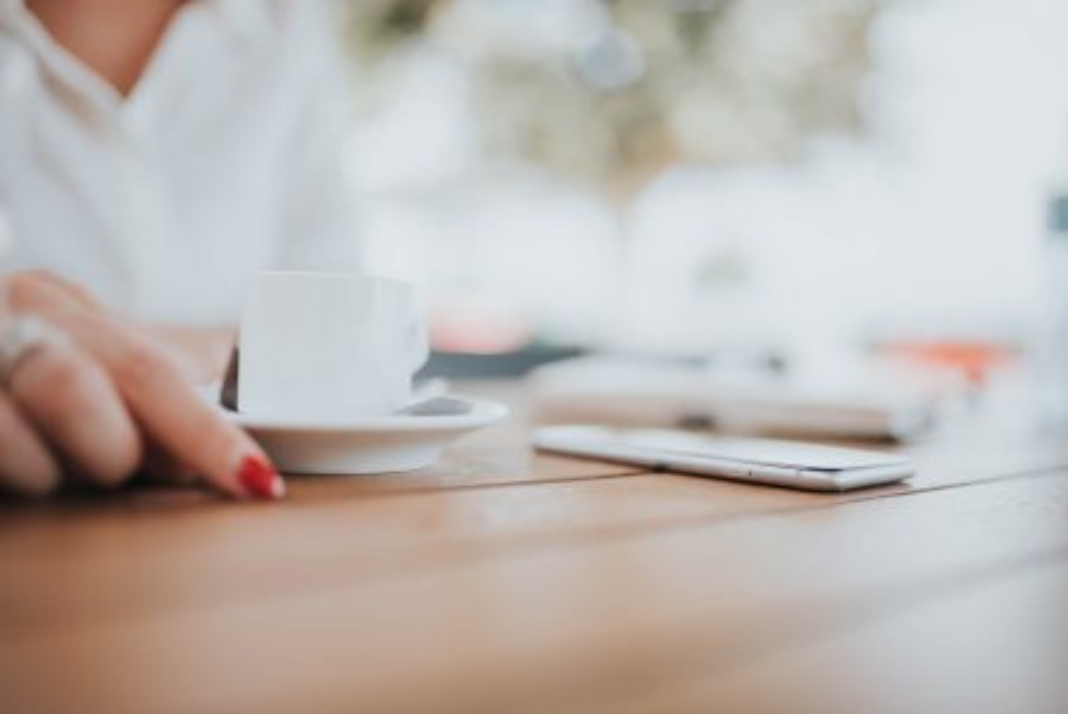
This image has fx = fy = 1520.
Question: For a two-finger grasp, how wide is the white coffee cup seen at column 329, row 346?
Answer: It measures about 7.1 cm.

Question: What's the z-distance of the white smartphone seen at column 729, row 455 from the camera?
Answer: Its depth is about 61.3 cm.

Question: Range to the white saucer seen at column 365, row 439?
Answer: Somewhere near 55.9 cm.

